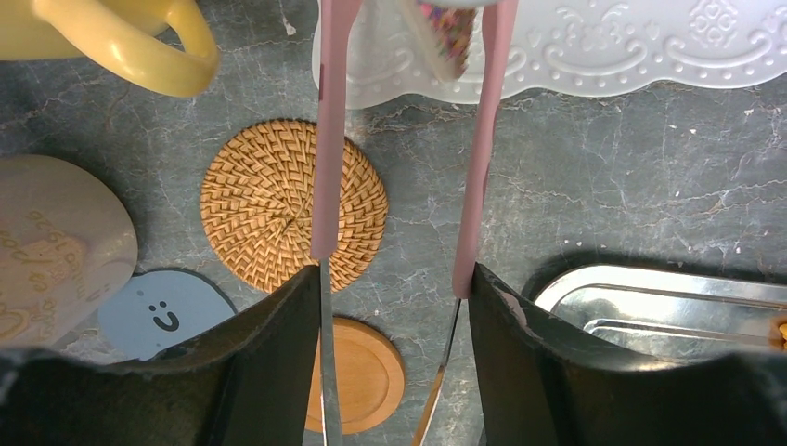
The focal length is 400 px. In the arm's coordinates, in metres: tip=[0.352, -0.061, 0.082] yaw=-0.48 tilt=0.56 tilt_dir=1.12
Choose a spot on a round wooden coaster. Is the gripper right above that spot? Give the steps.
Round wooden coaster: at (369, 367)
Going straight down, the gripper lands at: (398, 216)
Gap right in the image ≈ -0.019 m
Gap up in the image ≈ -0.096 m
Image right, in the arm's axes = (cos(yaw), sin(yaw)) = (cos(-0.48), sin(-0.48)) = (0.887, -0.462)
Image up, in the arm's axes = (-sin(yaw), cos(yaw)) = (0.462, 0.887)
Move = gap right * image right + gap up * image up = -0.019 * (0.887, -0.462) + (-0.096) * (0.462, 0.887) = (-0.061, -0.076) m
New position = tip + move = (0.352, -0.061) + (-0.061, -0.076) = (0.291, -0.137) m
Length of the move = sqrt((-0.061)^2 + (-0.076)^2) = 0.097 m
Lined up (within 0.02 m)? 0.097 >= 0.02, so no
